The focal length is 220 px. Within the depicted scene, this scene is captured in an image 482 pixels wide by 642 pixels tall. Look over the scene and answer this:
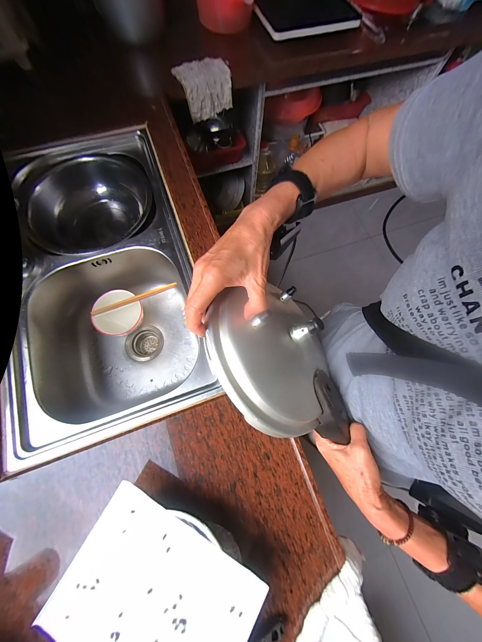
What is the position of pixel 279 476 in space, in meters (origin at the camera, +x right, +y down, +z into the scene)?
(0.067, 0.273, 0.391)

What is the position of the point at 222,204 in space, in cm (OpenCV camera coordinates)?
(-11.2, -69.6, 133.4)

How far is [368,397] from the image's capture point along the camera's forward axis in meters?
0.277

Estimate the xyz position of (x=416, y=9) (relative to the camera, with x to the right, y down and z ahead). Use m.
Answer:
(0.646, -1.152, 0.824)

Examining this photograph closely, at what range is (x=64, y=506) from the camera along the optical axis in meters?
0.370

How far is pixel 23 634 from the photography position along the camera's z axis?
322mm

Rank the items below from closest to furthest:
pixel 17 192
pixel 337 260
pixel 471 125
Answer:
pixel 471 125 < pixel 17 192 < pixel 337 260

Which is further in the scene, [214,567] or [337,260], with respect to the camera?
[337,260]

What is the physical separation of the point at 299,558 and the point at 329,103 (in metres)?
1.930

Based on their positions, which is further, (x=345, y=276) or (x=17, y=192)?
(x=345, y=276)

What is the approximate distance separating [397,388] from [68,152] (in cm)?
90.8

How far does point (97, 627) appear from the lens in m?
0.284

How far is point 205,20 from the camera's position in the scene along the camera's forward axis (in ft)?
2.464

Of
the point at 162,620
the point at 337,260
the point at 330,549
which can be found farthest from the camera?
the point at 337,260

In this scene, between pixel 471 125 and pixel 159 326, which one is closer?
pixel 471 125

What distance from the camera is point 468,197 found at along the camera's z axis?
0.157 metres

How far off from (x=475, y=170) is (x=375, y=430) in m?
0.270

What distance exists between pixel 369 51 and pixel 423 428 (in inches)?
49.75

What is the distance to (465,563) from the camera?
0.732ft

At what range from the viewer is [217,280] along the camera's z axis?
21.2 centimetres

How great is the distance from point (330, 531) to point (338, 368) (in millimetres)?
281

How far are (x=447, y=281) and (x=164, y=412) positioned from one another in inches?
17.42

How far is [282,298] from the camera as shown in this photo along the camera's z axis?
0.327 meters
